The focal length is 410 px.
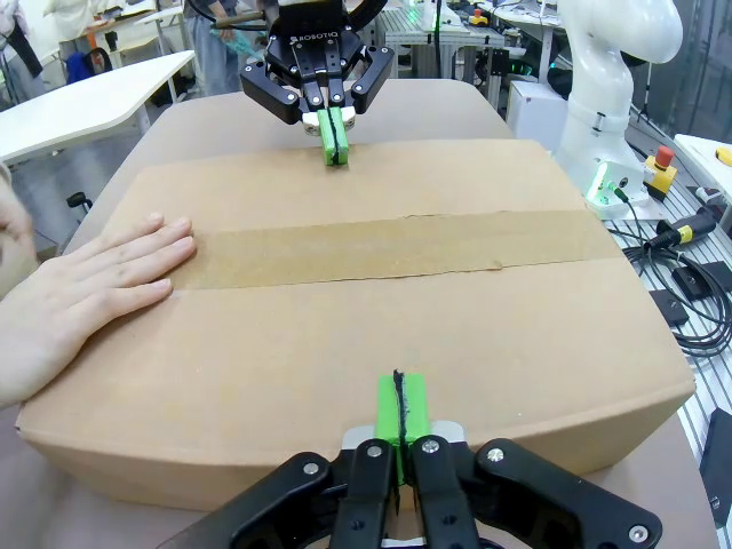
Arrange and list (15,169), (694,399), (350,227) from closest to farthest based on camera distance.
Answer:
(350,227) < (694,399) < (15,169)

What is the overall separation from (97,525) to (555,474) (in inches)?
11.28

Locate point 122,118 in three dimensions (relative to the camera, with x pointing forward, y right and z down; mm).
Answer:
(771, -537, -359)

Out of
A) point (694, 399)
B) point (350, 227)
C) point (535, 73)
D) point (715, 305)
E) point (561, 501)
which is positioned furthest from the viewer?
point (535, 73)

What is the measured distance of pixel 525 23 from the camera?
165.9 cm

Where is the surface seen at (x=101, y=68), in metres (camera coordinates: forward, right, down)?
(2.769, -2.281, -1.838)

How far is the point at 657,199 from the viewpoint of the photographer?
695mm

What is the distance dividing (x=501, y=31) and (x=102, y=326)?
2287mm

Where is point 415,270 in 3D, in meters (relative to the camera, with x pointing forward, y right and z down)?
(0.220, 0.028, -0.004)

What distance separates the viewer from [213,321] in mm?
200

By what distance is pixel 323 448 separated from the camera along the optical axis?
0.490 ft

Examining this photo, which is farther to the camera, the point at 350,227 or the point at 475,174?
the point at 475,174

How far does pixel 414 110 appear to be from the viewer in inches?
24.55

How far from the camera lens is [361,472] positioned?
0.093 meters

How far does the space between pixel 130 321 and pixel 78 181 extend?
2.918m

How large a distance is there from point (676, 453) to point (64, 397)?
0.397 meters

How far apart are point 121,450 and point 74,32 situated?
15.585ft

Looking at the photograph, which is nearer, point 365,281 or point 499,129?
point 365,281

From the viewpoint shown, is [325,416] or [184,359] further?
[184,359]

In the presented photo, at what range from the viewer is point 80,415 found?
0.159 metres

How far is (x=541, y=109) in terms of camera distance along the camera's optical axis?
1.755 metres

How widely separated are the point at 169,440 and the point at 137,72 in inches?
50.88

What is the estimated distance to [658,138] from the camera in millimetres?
2615
